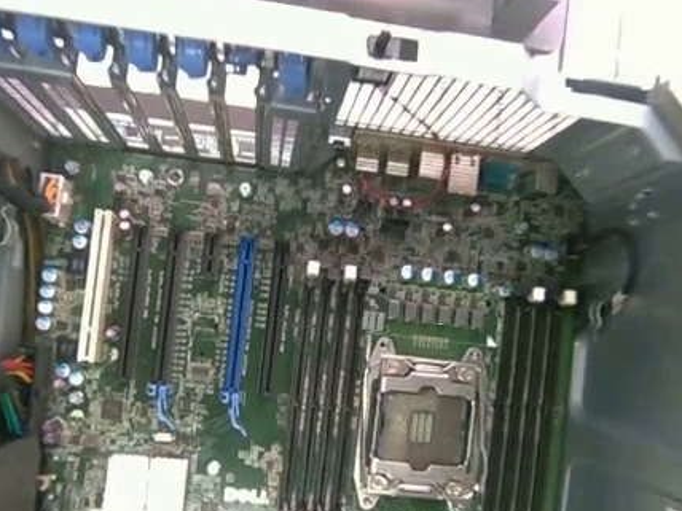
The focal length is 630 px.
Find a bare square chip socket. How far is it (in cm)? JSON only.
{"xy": [421, 405], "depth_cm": 37.8}
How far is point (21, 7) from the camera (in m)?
0.21
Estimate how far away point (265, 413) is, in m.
0.37
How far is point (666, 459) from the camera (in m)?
0.29
